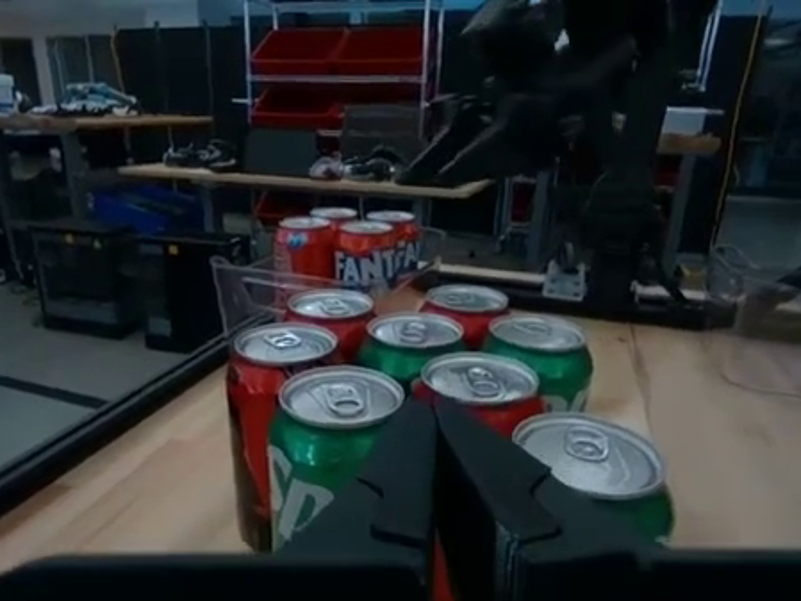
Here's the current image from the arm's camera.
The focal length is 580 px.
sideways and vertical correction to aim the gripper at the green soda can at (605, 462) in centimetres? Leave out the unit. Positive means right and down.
[+7.5, +6.4]
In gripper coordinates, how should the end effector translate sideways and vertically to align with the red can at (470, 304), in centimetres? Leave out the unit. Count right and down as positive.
[+5.1, +5.9]
